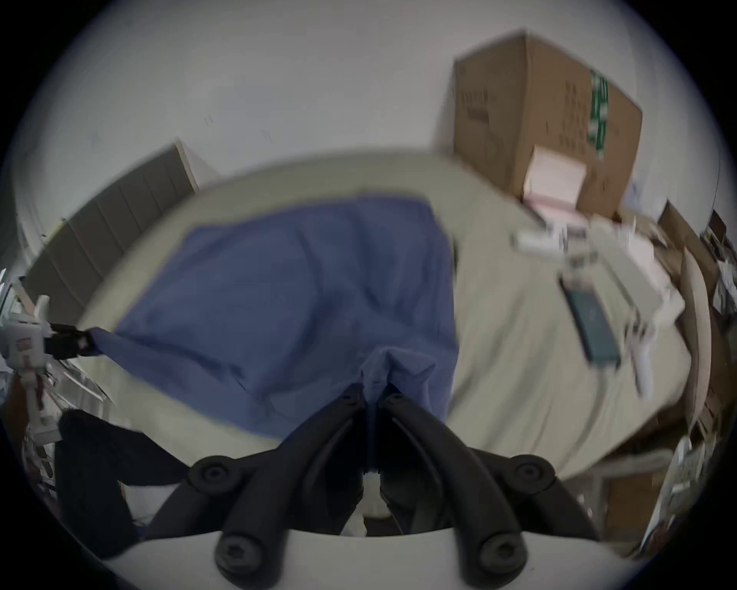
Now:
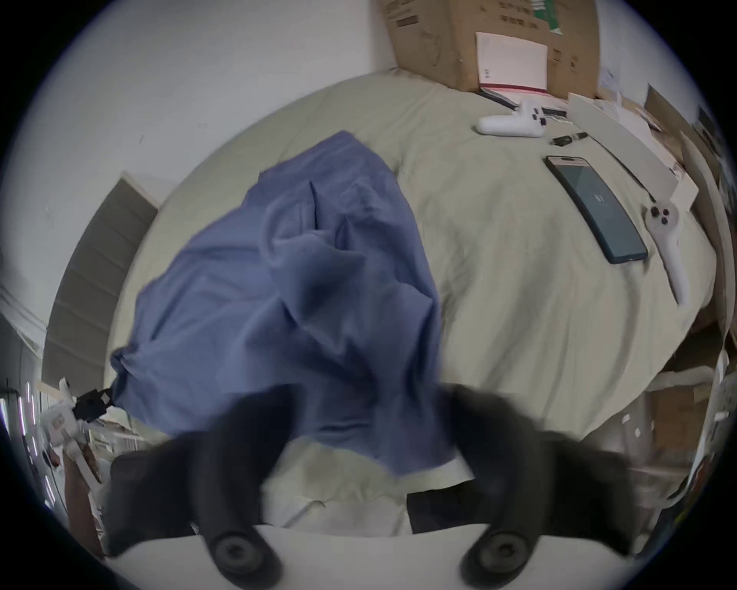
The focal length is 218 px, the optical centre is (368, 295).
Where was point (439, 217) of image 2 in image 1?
[476, 308]
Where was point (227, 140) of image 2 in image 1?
[284, 153]
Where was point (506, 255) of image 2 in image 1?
[517, 348]
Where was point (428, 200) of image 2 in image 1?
[469, 292]
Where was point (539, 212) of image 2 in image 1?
[545, 321]
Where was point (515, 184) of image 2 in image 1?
[533, 295]
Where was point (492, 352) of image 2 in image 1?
[496, 413]
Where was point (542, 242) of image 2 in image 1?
[543, 344]
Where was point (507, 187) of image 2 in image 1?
[527, 296]
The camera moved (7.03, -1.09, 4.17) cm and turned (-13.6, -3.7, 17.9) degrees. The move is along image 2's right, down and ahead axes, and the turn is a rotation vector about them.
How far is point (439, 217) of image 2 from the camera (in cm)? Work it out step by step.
Match in image 1: (476, 308)
Lens distortion: too large to triangulate
Estimated depth: about 18.6 cm
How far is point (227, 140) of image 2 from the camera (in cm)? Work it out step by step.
Match in image 1: (284, 153)
Lens distortion: too large to triangulate
Estimated depth: about 73.9 cm
